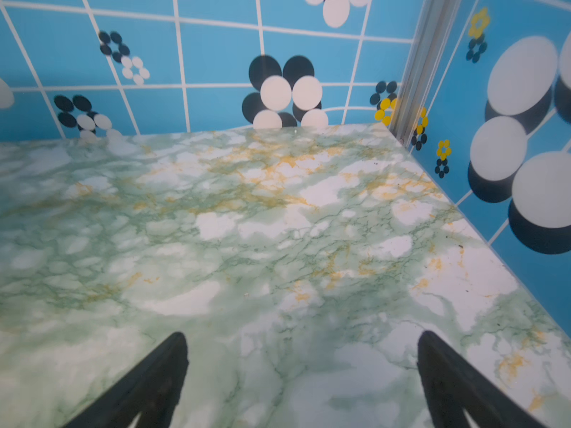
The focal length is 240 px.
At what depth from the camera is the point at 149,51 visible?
0.38m

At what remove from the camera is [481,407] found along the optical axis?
0.06 metres

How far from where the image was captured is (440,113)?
39.7 cm

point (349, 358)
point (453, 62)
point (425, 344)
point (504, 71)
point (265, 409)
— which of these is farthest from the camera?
point (453, 62)

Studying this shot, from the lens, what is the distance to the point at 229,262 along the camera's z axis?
9.81 inches

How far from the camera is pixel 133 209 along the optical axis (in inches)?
11.75

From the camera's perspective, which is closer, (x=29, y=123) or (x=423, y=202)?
(x=423, y=202)

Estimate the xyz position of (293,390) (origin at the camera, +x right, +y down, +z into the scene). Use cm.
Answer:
(0.7, 12.0, 17.7)

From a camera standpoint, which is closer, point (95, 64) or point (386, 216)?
point (386, 216)

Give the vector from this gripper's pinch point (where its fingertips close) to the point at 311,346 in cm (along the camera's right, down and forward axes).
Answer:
(1.7, 5.2, 10.0)

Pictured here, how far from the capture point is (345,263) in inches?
9.83

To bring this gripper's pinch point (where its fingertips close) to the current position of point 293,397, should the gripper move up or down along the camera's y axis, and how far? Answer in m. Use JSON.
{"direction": "down", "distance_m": 0.074}

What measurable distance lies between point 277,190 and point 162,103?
271 mm

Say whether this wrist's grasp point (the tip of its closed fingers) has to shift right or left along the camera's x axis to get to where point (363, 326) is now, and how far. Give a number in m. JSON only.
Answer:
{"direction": "right", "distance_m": 0.063}

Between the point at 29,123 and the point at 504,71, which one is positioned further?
the point at 29,123

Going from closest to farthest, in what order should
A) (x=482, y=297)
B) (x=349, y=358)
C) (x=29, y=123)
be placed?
1. (x=349, y=358)
2. (x=482, y=297)
3. (x=29, y=123)

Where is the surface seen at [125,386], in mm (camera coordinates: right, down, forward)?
(-43, 43, 67)

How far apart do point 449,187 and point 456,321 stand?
0.825ft

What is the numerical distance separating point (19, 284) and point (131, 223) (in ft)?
0.32

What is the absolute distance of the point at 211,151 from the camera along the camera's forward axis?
39.4 cm

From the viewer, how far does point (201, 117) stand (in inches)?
17.60

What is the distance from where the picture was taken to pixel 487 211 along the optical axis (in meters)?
0.33

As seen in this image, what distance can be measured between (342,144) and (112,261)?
360mm

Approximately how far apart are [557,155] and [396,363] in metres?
0.27

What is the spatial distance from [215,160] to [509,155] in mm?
403

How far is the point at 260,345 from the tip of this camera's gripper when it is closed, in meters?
0.12

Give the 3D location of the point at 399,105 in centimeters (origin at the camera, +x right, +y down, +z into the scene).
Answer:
(22.9, -20.4, 46.5)
